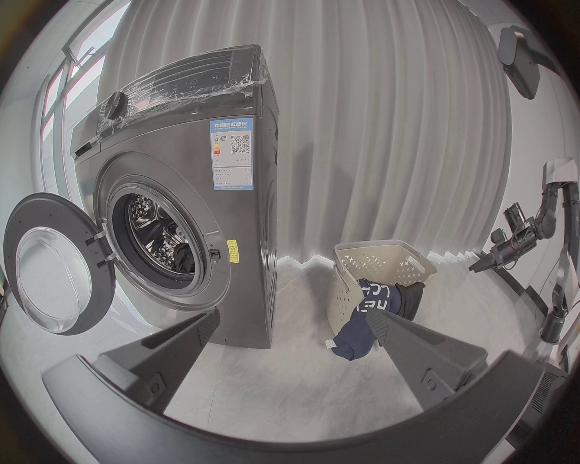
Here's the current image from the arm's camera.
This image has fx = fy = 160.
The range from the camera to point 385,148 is 27.2 inches.
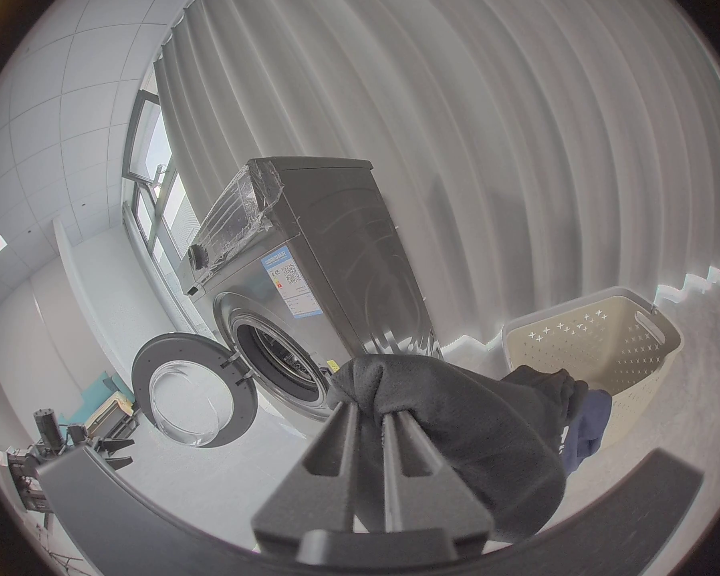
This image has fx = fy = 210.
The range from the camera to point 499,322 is 31.7 inches.
